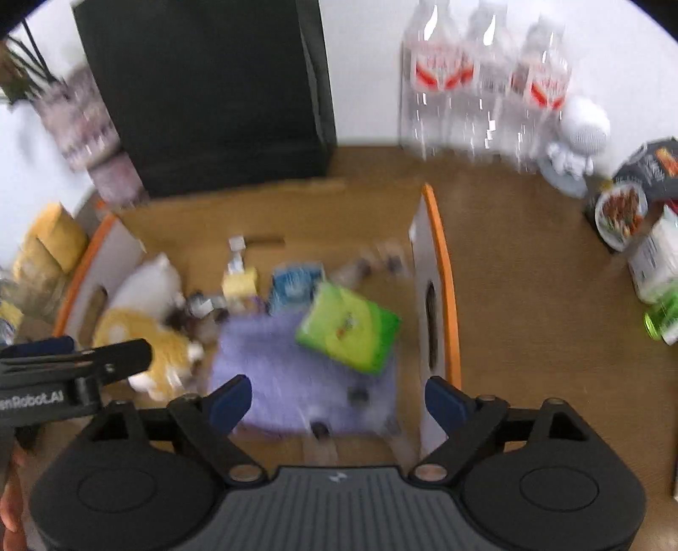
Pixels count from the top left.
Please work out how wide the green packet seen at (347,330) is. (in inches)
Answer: About 2.5 inches.
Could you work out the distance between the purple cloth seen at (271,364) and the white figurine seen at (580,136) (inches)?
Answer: About 16.9 inches.
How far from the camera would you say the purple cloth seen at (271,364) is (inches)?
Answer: About 9.0 inches.
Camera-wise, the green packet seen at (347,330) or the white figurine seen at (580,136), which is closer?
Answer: The green packet.
